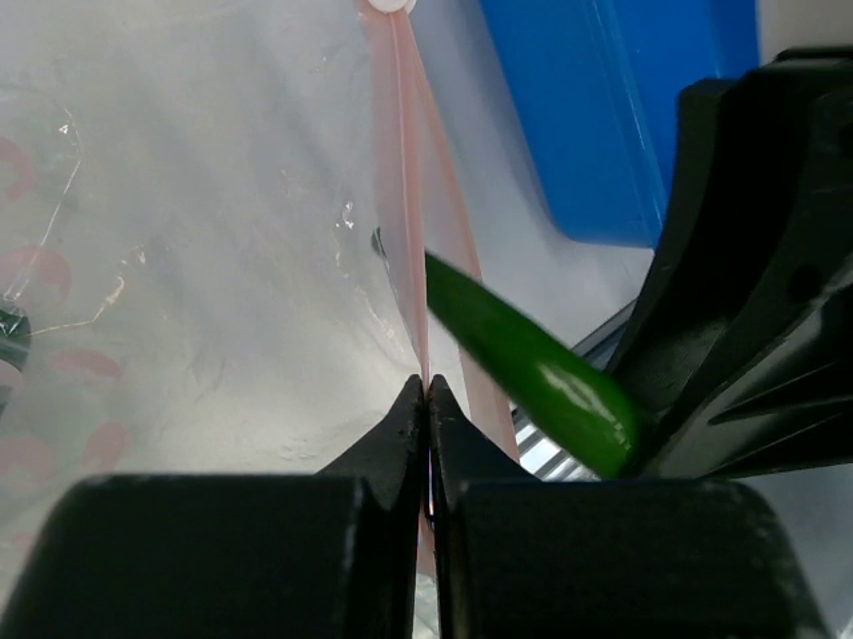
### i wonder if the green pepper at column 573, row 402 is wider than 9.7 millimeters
yes

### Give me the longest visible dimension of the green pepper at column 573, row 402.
81 millimeters, roughly.

